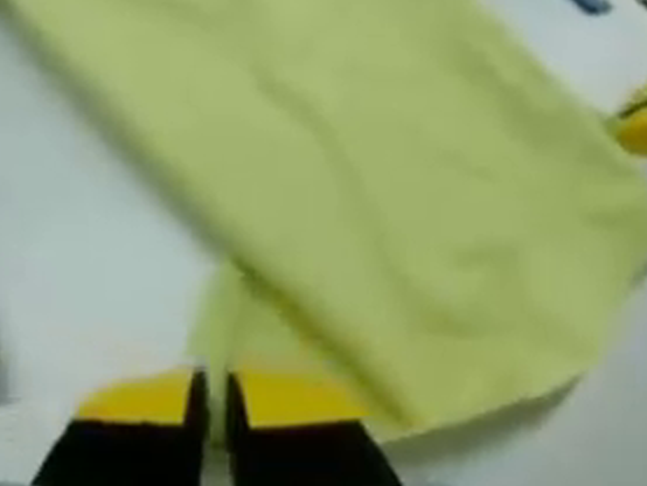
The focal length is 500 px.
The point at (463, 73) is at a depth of 232 mm.
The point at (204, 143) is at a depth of 158 mm.
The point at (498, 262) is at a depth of 180 mm.
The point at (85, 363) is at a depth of 117 mm.
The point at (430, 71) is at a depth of 225 mm.
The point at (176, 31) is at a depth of 178 mm.
